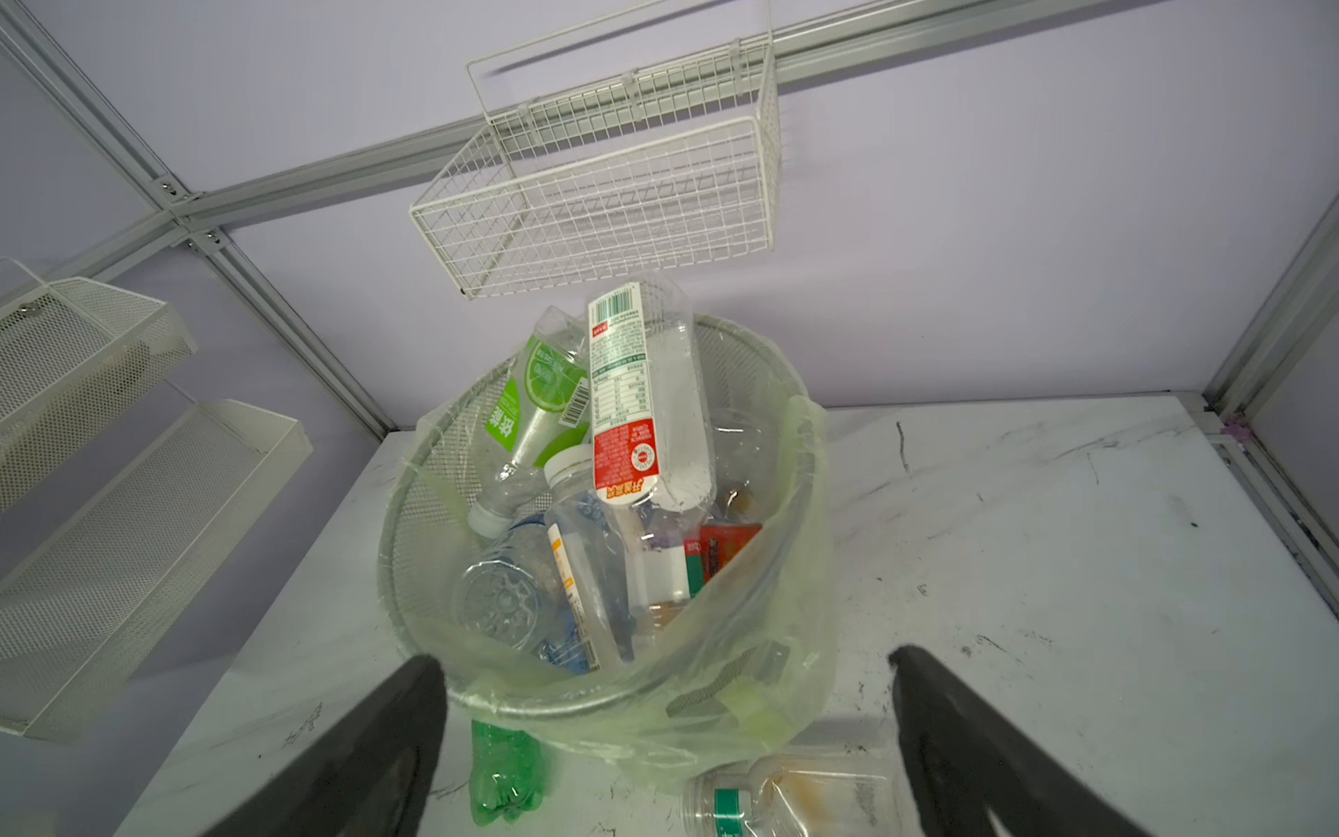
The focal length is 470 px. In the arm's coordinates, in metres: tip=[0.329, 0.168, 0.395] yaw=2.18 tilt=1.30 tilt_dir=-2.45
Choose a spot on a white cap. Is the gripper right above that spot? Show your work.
White cap: pixel (579, 455)
Spot straight below the gripper: below the picture
Gap right in the picture ≈ -0.086 m
Gap up in the picture ≈ 0.172 m
Picture right, in the arm's axes = (cos(yaw), sin(yaw)) = (cos(2.18), sin(2.18)) = (-0.572, 0.820)
Picture up, in the arm's axes = (-sin(yaw), cos(yaw)) = (-0.820, -0.572)
Move = gap right × picture right + gap up × picture up = -0.086 × (-0.572, 0.820) + 0.172 × (-0.820, -0.572) = (-0.092, -0.169) m
Target = tip + move = (0.329, 0.168) + (-0.092, -0.169) = (0.237, -0.001) m
Distance to move = √((-0.092)² + (-0.169)²) = 0.192 m
Lined up (within 0.02 m)? 0.192 ≥ 0.02, so no
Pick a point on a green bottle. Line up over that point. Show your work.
Green bottle: pixel (509, 774)
Spot straight below the gripper: below the picture
Gap right in the picture ≈ -0.224 m
Gap up in the picture ≈ 0.059 m
Picture right, in the arm's axes = (cos(yaw), sin(yaw)) = (cos(2.18), sin(2.18)) = (-0.572, 0.820)
Picture up, in the arm's axes = (-sin(yaw), cos(yaw)) = (-0.820, -0.572)
Move = gap right × picture right + gap up × picture up = -0.224 × (-0.572, 0.820) + 0.059 × (-0.820, -0.572) = (0.080, -0.217) m
Target = tip + move = (0.329, 0.168) + (0.080, -0.217) = (0.409, -0.049) m
Distance to move = √(0.080² + (-0.217)²) = 0.231 m
Lined up already (within 0.02 m)? 0.231 ≥ 0.02, so no
